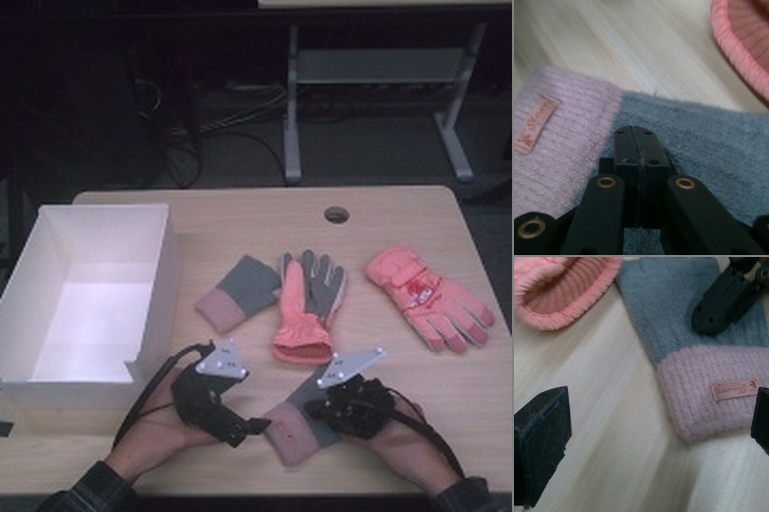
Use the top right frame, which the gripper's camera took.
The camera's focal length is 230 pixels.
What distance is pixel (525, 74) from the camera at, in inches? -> 5.5
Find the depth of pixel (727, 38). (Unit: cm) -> 13.9
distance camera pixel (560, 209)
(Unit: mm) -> 109
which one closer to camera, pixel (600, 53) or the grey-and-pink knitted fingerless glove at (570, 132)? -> grey-and-pink knitted fingerless glove at (570, 132)
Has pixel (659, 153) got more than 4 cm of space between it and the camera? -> Yes
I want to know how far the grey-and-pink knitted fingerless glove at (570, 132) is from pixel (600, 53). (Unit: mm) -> 56
